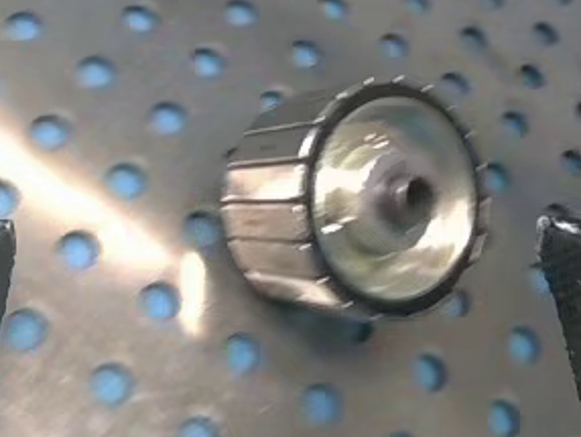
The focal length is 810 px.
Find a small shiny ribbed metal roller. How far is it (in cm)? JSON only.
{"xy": [354, 206], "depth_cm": 13.8}
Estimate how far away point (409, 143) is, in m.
0.144
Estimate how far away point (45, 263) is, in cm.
13.6
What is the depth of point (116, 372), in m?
0.131
